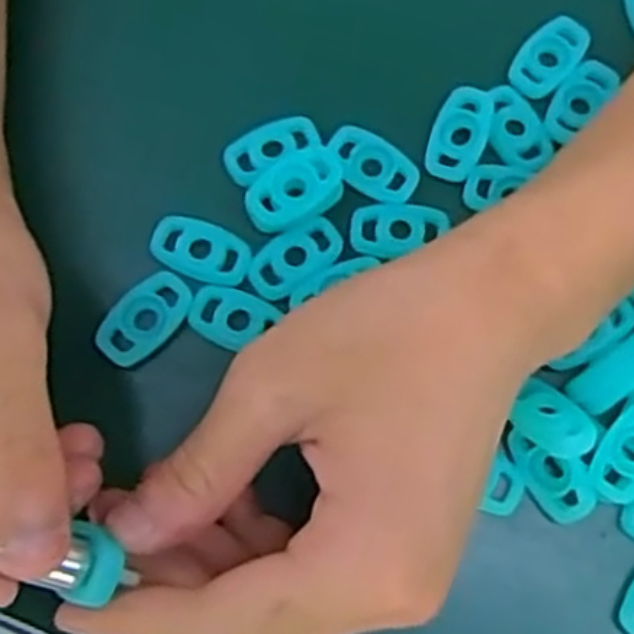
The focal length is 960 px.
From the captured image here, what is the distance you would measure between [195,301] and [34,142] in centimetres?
7.8

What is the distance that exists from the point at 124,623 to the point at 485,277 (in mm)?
122

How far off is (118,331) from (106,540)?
8.0 cm

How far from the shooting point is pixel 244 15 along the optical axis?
1.142 ft

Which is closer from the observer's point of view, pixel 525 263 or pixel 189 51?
pixel 525 263

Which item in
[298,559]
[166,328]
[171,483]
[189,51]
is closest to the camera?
[298,559]

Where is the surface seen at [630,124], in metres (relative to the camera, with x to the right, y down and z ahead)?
(0.089, -0.055, 0.265)

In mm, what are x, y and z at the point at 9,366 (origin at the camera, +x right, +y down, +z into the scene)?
(-72, 11, 229)

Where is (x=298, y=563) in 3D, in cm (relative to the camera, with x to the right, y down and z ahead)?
(-0.4, 5.6, 22.3)

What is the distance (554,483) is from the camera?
11.42 inches

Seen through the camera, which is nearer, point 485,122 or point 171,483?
point 171,483

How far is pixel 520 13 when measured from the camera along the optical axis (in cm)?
34.5

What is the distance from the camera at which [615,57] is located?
1.095 ft

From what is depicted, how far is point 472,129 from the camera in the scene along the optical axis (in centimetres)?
31.6

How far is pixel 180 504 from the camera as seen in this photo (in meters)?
0.248

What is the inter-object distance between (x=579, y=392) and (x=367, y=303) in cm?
8.8

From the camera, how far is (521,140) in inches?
12.49

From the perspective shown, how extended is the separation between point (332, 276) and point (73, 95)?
0.111 metres

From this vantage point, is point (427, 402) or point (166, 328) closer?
point (427, 402)

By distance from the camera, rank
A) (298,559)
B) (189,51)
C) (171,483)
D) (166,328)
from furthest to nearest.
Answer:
(189,51) > (166,328) > (171,483) > (298,559)

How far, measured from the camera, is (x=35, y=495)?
0.743ft

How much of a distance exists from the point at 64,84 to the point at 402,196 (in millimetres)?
122

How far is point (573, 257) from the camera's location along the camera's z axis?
0.819ft
